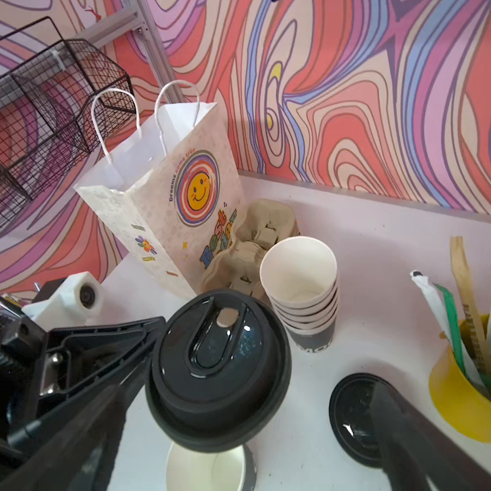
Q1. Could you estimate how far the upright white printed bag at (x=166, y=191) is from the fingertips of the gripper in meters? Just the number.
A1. 0.337

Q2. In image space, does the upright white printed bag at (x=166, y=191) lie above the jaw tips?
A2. yes

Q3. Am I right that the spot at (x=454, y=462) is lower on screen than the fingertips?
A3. yes

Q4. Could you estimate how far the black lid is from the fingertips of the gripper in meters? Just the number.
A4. 0.060

